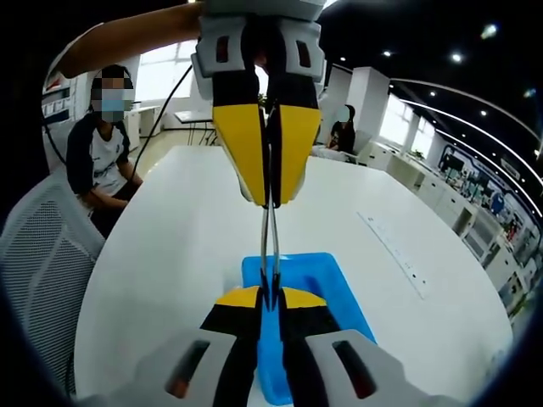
The spot at (300, 284) to the spot at (244, 220), how far in m? Roughly is fine.
0.16 m.
Could you estimate how far the spot at (244, 220) is from the camera in m? Roughly is fine.
0.34 m.
The spot at (153, 161) or the spot at (179, 96): which one is nearer the camera?
The spot at (153, 161).
does the spot at (257, 113) sit further than 0.031 m away from the lens
Yes.
